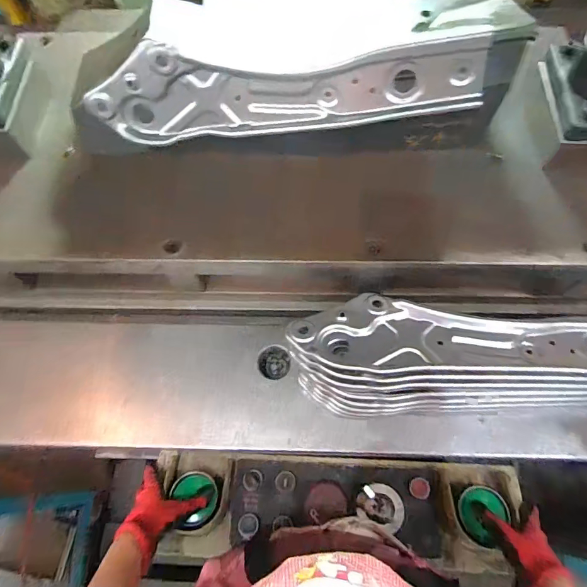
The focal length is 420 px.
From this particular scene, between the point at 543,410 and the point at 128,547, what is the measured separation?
53.4cm

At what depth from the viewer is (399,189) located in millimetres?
512

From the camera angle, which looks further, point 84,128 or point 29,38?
point 29,38

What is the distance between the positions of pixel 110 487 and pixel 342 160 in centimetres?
130.4

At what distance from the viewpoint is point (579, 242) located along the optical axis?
1.615ft

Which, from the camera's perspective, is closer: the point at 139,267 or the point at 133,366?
the point at 139,267

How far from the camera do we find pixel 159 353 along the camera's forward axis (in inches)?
23.11

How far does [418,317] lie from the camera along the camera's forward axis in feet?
1.65

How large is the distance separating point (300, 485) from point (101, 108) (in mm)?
578

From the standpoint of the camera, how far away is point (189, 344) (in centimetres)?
59.4

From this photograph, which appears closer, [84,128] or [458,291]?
[84,128]

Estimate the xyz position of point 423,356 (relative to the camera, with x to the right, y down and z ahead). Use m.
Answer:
(0.147, 0.071, 0.475)

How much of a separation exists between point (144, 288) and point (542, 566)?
608mm

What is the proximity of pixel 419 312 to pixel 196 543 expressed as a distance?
17.64 inches

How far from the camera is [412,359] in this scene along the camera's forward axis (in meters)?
0.47

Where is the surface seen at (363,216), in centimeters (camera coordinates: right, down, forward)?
(8.7, -9.6, 52.2)

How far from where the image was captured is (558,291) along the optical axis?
541 millimetres

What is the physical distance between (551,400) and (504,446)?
85 millimetres

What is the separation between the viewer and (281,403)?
22.26 inches

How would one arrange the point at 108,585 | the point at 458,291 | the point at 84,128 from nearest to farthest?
the point at 108,585, the point at 84,128, the point at 458,291

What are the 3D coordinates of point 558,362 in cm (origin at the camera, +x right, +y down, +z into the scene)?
(30.9, 8.0, 49.0)

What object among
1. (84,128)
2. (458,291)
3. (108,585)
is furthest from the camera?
(458,291)

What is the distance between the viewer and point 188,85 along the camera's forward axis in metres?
0.47
